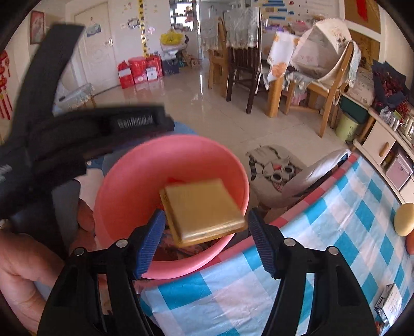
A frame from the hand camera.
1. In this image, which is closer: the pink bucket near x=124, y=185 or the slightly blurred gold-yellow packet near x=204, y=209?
The slightly blurred gold-yellow packet
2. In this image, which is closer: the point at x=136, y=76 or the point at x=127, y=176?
The point at x=127, y=176
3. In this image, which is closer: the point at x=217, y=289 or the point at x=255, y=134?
The point at x=217, y=289
